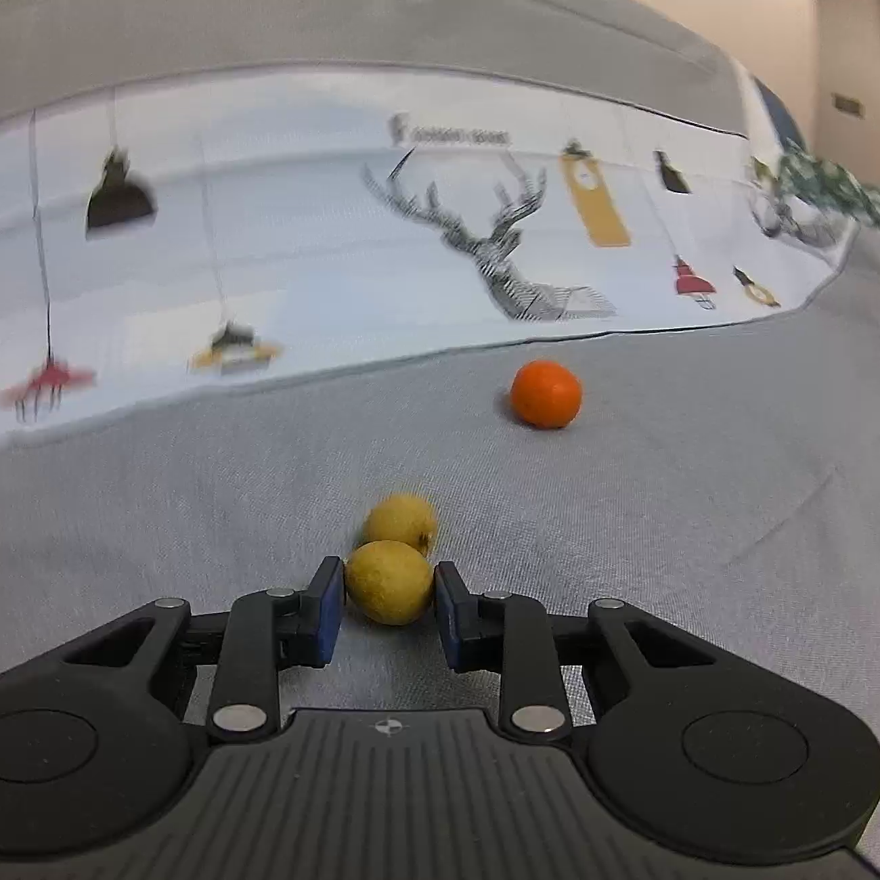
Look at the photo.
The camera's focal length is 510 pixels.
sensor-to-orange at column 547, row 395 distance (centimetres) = 24.9
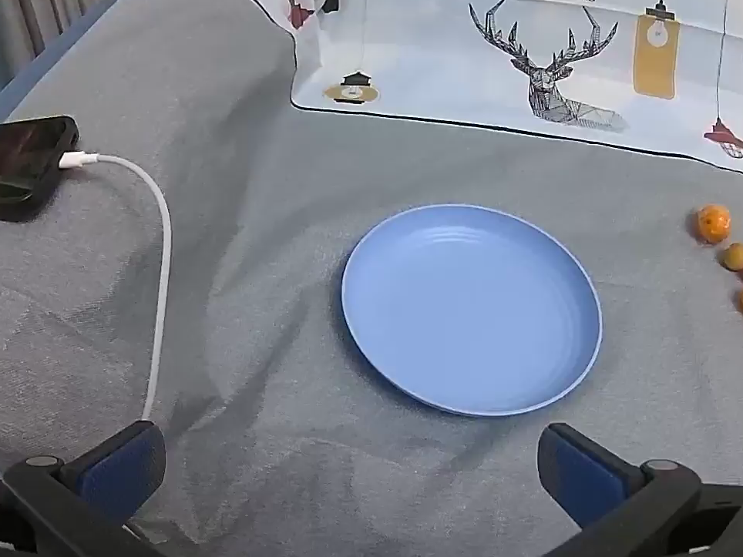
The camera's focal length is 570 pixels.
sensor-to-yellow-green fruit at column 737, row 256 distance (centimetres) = 46.5
